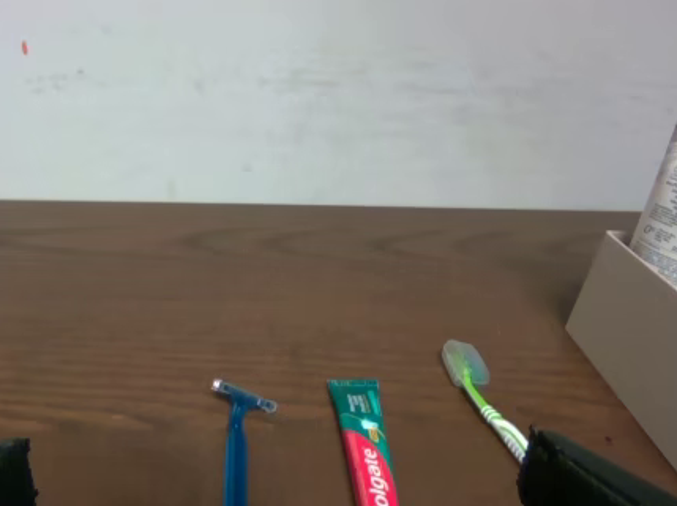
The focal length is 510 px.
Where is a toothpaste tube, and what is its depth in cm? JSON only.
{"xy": [352, 391], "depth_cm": 34.1}
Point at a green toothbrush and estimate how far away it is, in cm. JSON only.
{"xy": [464, 364], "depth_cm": 36.6}
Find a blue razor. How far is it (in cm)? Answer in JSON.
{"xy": [243, 402], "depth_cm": 33.8}
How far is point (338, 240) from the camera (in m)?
0.551
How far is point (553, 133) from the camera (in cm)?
59.5
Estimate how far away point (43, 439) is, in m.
0.307
